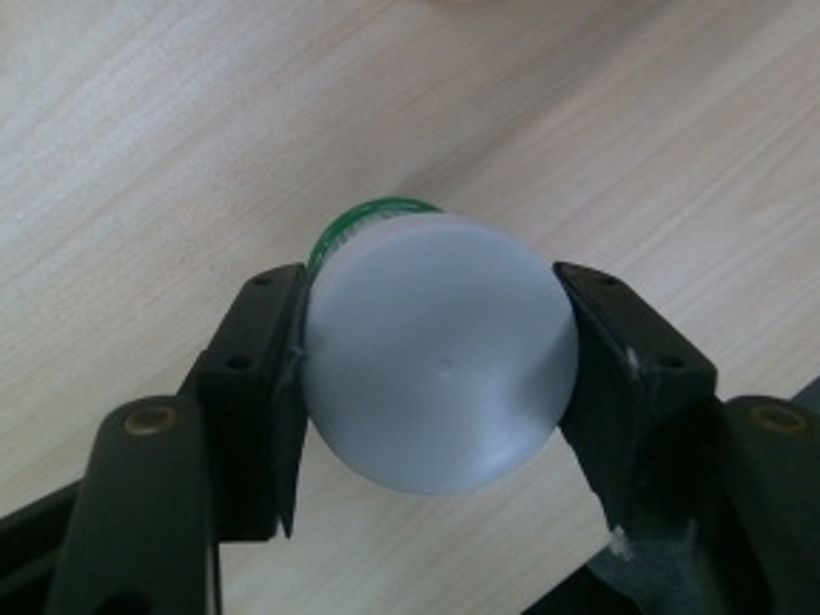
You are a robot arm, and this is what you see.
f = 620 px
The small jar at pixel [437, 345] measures 3.9 centimetres across.
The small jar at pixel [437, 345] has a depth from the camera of 8.4 centimetres.
